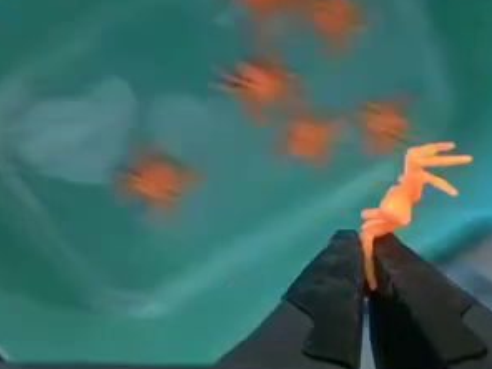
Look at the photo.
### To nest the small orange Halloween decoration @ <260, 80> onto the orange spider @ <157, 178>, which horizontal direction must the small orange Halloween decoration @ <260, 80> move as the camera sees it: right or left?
Left

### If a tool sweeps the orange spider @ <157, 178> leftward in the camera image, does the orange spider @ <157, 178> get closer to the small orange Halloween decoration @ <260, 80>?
No

